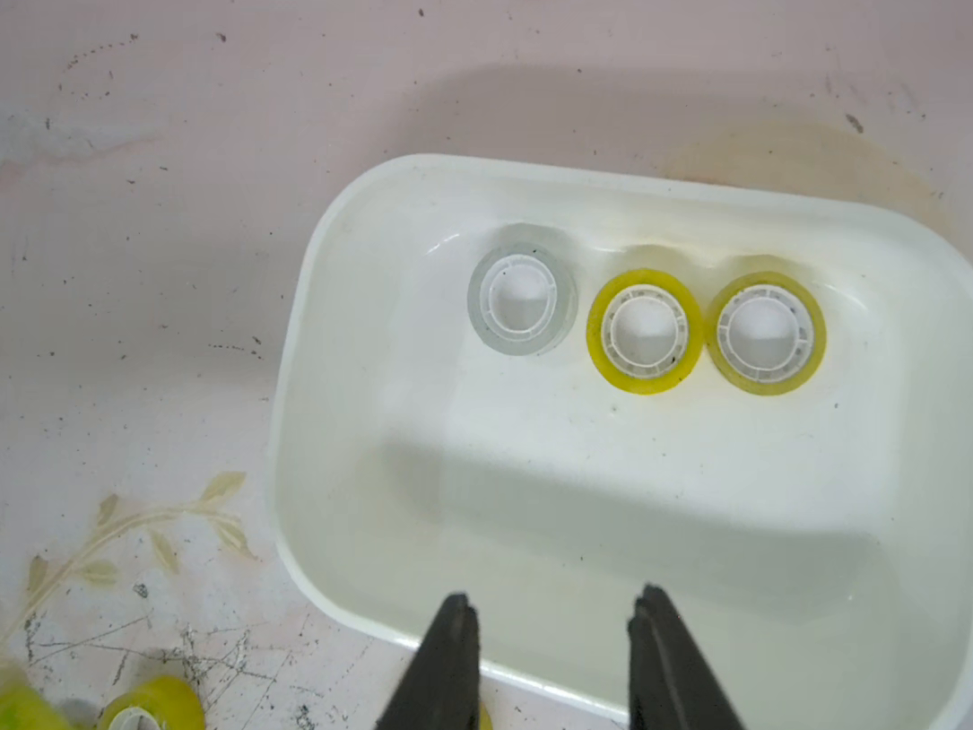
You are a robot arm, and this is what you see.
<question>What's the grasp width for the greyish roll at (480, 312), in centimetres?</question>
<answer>Approximately 5.1 cm.</answer>
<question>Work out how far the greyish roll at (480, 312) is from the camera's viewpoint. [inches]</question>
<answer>It's about 11.1 in away.</answer>
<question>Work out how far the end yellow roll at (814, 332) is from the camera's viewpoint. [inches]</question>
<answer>Close to 9.6 in.</answer>
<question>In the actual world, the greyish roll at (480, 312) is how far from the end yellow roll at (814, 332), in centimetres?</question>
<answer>Estimated: 14.5 cm.</answer>
